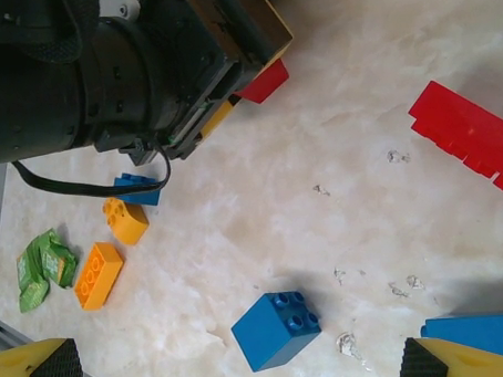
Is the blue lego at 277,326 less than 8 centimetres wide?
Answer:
yes
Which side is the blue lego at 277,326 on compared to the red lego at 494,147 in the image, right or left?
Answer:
left
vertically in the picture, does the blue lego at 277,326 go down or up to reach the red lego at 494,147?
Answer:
up
